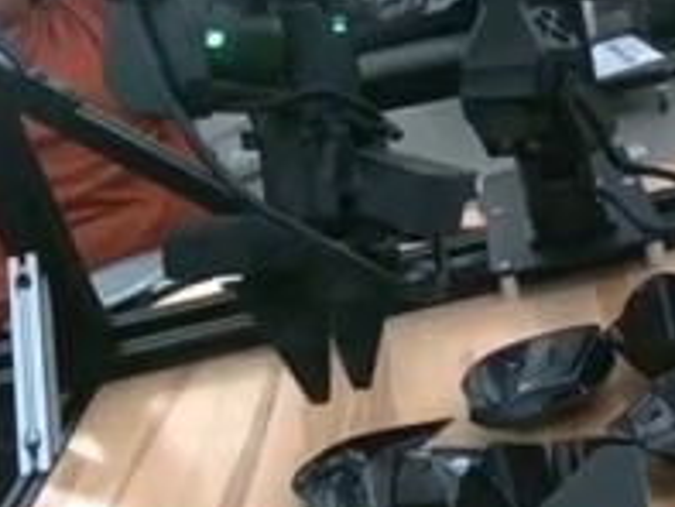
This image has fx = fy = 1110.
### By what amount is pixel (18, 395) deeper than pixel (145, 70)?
22.7 cm.

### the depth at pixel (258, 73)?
57.1 cm.

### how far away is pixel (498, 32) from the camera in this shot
75.5 cm.

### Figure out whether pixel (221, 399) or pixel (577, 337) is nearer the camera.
Pixel (577, 337).

